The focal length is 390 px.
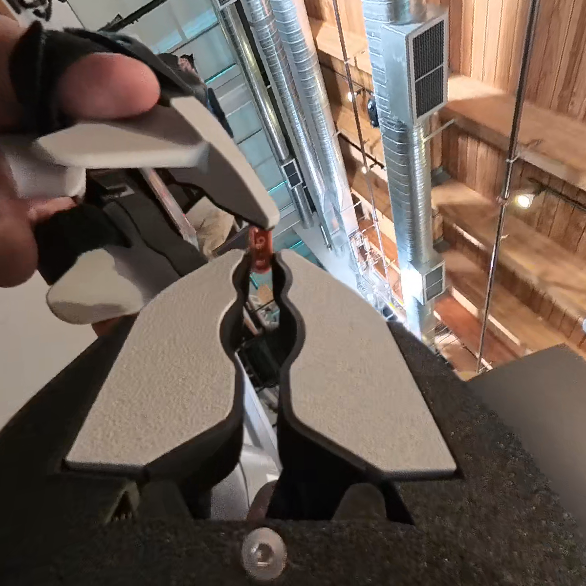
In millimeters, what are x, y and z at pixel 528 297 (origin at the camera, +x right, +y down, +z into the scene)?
(2685, 39, 4790)

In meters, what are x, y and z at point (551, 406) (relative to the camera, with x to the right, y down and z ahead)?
(0.407, 0.179, 0.672)

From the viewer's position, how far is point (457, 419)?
0.076 m

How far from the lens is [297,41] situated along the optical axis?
181.96 inches

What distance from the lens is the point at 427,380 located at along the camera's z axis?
0.084 metres

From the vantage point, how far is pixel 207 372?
0.080 metres

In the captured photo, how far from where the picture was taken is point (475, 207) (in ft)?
14.049

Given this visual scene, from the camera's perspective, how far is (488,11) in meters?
2.982

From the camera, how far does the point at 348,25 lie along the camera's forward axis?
4.474 m

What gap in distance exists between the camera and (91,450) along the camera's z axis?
6.4 centimetres

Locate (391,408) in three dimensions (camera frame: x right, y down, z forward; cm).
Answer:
(1.8, 2.2, 7.7)

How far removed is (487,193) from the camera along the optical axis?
4.257 metres

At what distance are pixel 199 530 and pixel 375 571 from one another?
0.023 meters
